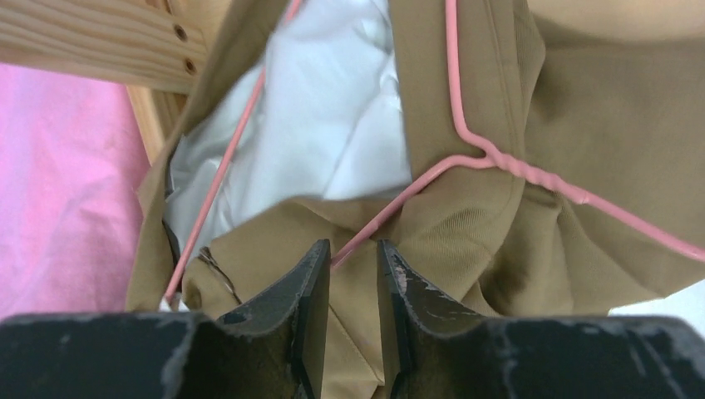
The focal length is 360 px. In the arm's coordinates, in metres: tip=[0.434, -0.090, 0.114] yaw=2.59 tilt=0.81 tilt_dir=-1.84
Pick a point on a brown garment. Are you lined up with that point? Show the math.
Brown garment: pixel (589, 104)
Spot straight below the gripper: (360, 239)
Error right in the image ≈ 0.098 m
Error up in the image ≈ 0.060 m
Image right, in the arm's axes = (cos(yaw), sin(yaw)) = (cos(2.59), sin(2.59)) = (-0.852, 0.524)
Image up, in the arm's axes = (-sin(yaw), cos(yaw)) = (-0.524, -0.852)
Move = error right * image right + error up * image up = 0.098 * (-0.852, 0.524) + 0.060 * (-0.524, -0.852) = (-0.115, 0.000) m
New position = tip + move = (0.434, -0.090) + (-0.115, 0.000) = (0.319, -0.090) m
Length of the move = sqrt((-0.115)^2 + 0.000^2) = 0.115 m
Lined up (within 0.02 m)? 0.115 >= 0.02, so no
